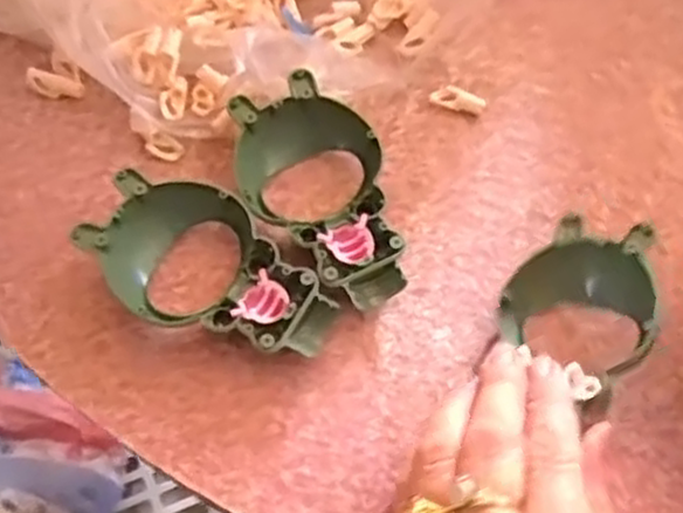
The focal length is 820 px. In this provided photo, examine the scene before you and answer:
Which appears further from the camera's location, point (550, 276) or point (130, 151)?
point (130, 151)

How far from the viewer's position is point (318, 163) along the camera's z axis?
0.361m

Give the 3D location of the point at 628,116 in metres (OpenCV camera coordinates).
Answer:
(0.131, -0.064, 0.370)

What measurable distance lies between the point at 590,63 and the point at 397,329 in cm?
16.2

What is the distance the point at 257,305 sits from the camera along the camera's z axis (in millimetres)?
321

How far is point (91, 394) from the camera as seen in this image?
0.317 metres

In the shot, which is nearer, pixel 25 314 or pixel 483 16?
pixel 25 314

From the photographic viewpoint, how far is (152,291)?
0.338 m

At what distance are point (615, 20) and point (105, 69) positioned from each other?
24.0 centimetres

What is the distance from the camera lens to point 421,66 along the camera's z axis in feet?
1.253

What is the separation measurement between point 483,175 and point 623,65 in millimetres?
92

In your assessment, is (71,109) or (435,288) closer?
(435,288)

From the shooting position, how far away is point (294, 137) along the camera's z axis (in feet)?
1.151

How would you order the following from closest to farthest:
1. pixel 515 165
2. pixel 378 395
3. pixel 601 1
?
pixel 378 395, pixel 515 165, pixel 601 1

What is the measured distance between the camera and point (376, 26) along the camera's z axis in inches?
15.09

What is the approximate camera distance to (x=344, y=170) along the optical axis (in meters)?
0.361

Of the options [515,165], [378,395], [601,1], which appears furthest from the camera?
[601,1]

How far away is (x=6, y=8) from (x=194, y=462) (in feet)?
0.713

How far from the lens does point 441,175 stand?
14.04 inches

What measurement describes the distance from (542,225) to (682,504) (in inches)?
4.79

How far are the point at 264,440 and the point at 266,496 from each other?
20 millimetres

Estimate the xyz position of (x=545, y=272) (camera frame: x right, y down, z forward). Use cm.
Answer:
(8.0, 0.6, 31.8)

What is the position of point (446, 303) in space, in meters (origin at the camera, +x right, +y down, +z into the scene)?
(0.043, 0.019, 0.333)
